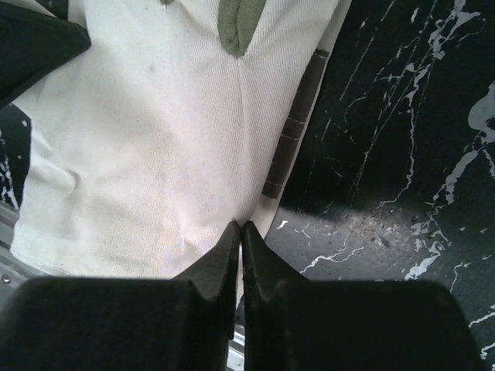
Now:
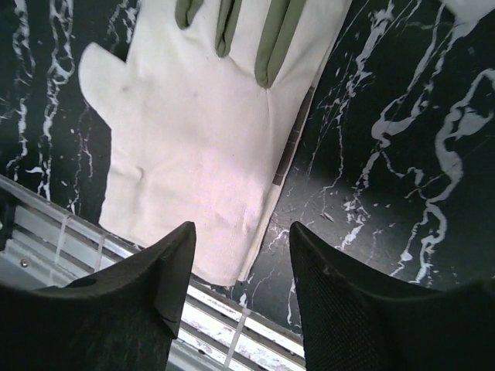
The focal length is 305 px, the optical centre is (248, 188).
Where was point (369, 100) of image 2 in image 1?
[469, 64]
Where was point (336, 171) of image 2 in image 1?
[401, 180]
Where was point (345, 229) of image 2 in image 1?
[411, 259]
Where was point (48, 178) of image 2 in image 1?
[10, 184]
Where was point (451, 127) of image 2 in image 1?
out of view
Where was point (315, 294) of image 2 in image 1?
on the gripper
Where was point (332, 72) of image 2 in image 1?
[404, 16]
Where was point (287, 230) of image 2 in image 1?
[324, 257]
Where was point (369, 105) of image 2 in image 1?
[468, 73]
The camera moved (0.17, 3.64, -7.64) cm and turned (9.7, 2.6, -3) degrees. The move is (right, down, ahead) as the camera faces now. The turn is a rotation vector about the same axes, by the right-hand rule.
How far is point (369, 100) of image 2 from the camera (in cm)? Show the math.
Match in image 1: (469, 64)
Lens distortion: small
Corrected for the turn = (469, 64) rotated by (-9.7, -2.6, 3) degrees = (443, 134)
Parallax in x = 443 − 369 = 74 px
Pixels from centre = 443 − 248 = 195 px
Depth = (focal length × move right − pixels from centre × move ahead) / parallax = (305 × 0.17 − 195 × (-7.64)) / 74 = (51.85 − (-1489.8)) / 74 = 1541.65 / 74 = 20.8 cm
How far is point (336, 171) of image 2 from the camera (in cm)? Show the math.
Match in image 1: (401, 180)
Lens distortion: small
Corrected for the turn = (401, 180) rotated by (-9.7, -2.6, 3) degrees = (385, 239)
Parallax in y = 239 − 171 = 68 px
Pixels from centre = 239 − 188 = 51 px
Depth = (focal length × move down − pixels from centre × move ahead) / parallax = (305 × 3.64 − 51 × (-7.64)) / 68 = (1110.2 − (-389.64)) / 68 = 1499.84 / 68 = 22.1 cm
